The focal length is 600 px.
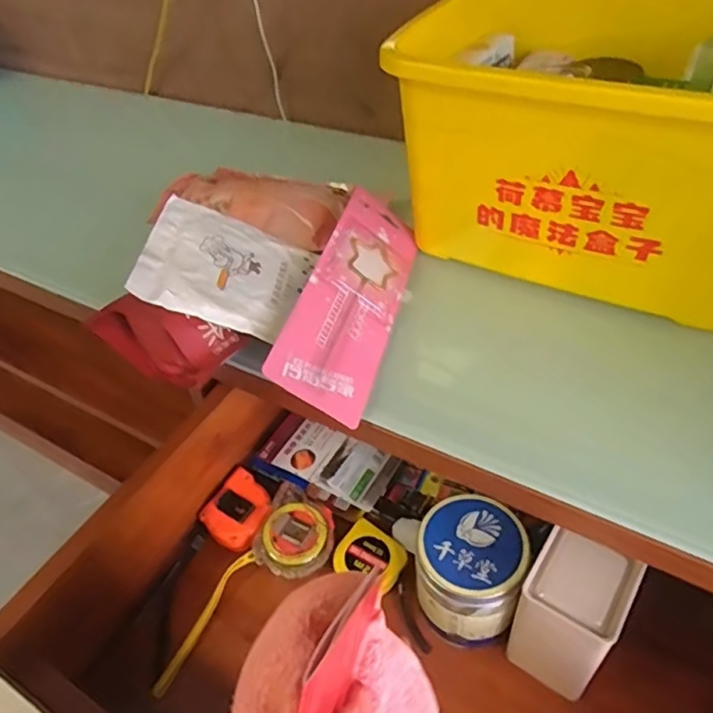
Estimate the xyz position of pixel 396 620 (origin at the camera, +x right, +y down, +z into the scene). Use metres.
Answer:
(0.034, 0.222, 0.504)

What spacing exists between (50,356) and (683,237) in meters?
0.871

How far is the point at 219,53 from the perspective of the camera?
0.832m

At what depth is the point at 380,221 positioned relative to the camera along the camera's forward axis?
0.565m

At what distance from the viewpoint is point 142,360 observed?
1.555 feet

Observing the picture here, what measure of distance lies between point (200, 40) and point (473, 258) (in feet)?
1.745

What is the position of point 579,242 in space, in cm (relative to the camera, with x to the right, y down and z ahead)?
(17.3, -8.8, 46.4)

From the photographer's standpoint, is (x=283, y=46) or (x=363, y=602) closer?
(x=363, y=602)

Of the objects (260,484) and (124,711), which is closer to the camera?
(124,711)

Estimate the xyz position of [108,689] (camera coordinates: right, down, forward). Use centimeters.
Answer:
(-19.8, 26.5, 47.7)

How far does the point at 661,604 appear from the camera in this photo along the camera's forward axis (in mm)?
466

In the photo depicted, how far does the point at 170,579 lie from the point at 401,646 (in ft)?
1.127

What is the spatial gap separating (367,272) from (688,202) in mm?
242

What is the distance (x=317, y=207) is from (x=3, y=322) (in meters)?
0.667

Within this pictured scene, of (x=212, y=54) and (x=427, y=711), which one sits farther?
(x=212, y=54)

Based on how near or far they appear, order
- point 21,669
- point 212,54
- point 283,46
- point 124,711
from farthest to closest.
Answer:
point 212,54 > point 283,46 > point 124,711 > point 21,669

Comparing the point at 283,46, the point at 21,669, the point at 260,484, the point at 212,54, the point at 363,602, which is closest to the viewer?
the point at 363,602

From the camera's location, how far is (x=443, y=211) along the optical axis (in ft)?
1.727

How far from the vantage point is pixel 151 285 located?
440 millimetres

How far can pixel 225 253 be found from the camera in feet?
1.580

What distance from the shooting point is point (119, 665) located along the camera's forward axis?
489 millimetres

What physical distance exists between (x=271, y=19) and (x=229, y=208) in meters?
0.306

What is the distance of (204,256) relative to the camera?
18.53 inches
